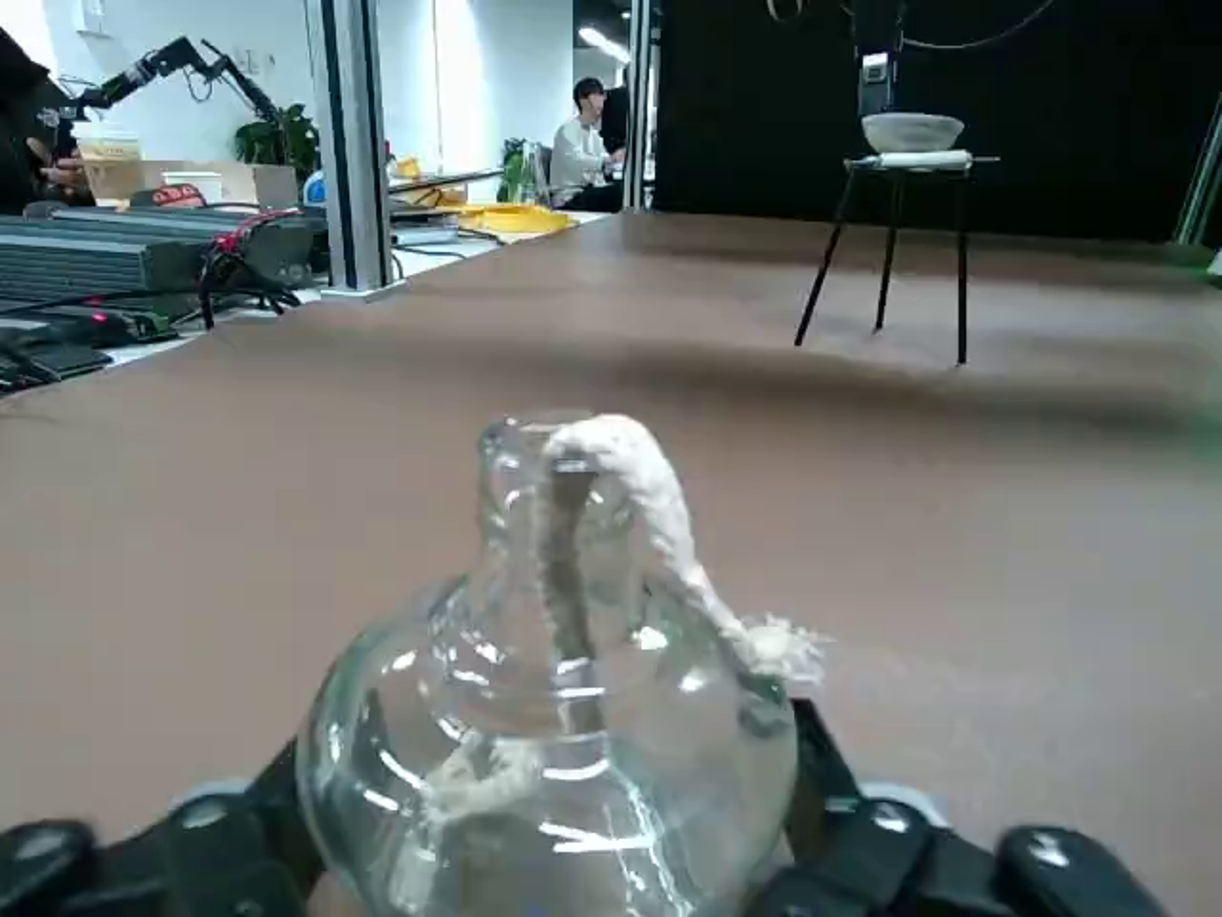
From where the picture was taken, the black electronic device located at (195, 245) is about 56.2 centimeters away.
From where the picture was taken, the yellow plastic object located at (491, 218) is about 126.2 centimeters away.
